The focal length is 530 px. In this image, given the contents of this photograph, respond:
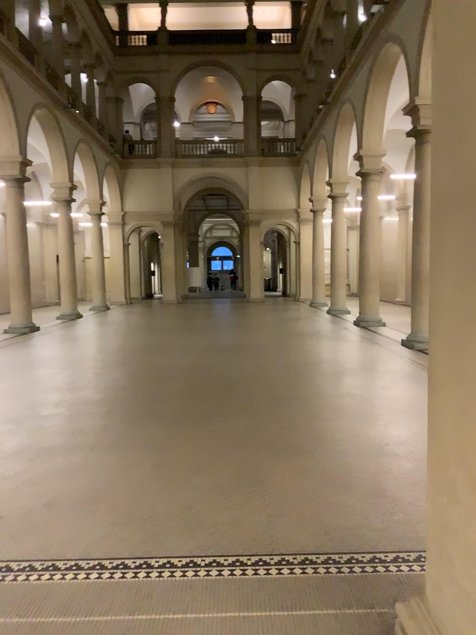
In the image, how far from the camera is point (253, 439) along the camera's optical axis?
4.71m

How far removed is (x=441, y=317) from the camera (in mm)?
1887

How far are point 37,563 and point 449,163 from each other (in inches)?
109

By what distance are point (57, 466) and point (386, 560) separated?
103 inches

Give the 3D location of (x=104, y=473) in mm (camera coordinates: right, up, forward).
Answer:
(-1013, -1245, 4020)

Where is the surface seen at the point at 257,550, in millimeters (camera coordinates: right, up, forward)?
(114, -1317, 2891)

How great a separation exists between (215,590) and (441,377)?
5.07 feet

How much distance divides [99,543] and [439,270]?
2.38 m

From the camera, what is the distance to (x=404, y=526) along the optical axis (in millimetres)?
3143

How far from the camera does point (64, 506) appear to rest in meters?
3.50

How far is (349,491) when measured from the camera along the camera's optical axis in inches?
143

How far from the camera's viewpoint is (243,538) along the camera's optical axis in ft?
9.93

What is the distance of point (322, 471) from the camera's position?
3967 mm

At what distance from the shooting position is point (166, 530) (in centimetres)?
313

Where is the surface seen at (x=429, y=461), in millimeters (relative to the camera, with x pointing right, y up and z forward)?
(705, -554, 1936)

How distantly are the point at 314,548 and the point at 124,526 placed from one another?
3.79 feet

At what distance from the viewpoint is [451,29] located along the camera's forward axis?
1.69 metres
